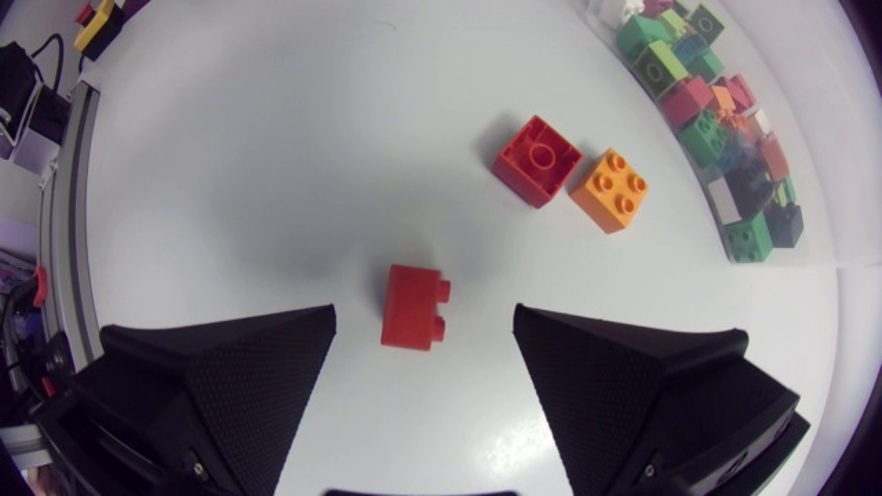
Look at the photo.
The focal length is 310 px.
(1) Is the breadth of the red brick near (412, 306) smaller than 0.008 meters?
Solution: Nope
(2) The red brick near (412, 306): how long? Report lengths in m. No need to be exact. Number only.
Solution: 0.03
